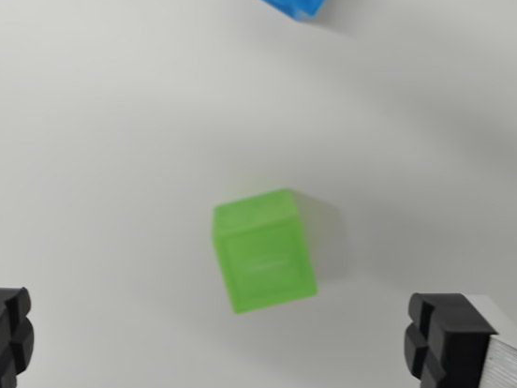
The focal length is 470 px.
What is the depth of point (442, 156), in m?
0.318
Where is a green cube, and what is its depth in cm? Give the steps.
Pixel: (260, 245)
Opposite edges: (249, 199), (275, 304)
Size in the image = √((275 − 249)² + (304 − 199)²) = 108 px
Real size ≈ 7.0 cm
Depth = focal length × real size ÷ size in the image = 470 × 7.0 ÷ 108 = 30.5 cm
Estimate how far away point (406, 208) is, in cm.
32.7
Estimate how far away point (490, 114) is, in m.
0.311
